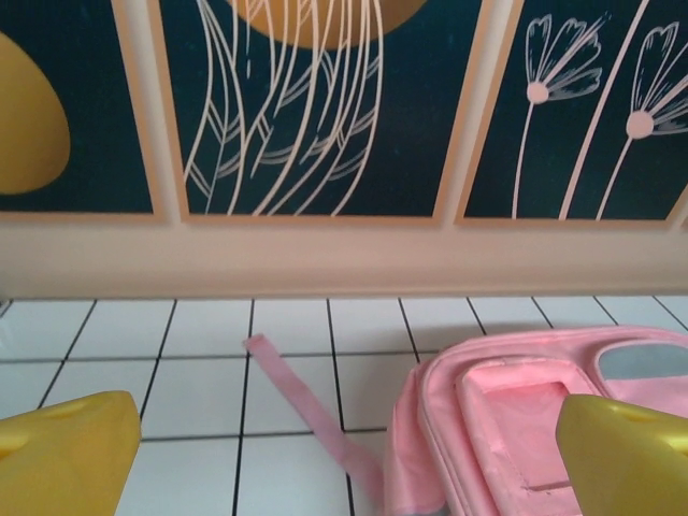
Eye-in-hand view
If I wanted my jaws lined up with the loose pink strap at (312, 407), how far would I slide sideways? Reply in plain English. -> 34 mm left, more or less.
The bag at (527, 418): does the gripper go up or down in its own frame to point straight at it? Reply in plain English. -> It's down in the gripper's frame.
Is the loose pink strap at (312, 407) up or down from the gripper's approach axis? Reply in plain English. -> Go down.
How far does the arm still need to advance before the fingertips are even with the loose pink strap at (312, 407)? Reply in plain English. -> Approx. 258 mm.
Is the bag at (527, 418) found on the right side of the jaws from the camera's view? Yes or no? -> yes
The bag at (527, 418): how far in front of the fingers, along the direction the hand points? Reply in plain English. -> 159 mm ahead.
